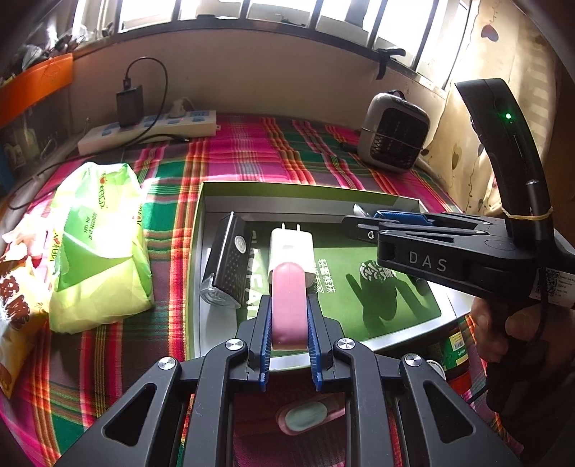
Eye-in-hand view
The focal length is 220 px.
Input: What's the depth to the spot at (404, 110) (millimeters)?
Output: 266 millimeters
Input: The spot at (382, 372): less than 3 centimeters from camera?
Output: no
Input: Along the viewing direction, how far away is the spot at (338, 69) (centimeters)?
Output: 35.8 centimeters
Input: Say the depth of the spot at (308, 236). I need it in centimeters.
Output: 16.9 centimeters
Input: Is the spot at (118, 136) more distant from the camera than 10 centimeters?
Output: yes
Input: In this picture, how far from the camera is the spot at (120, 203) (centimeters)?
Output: 14.2 centimeters
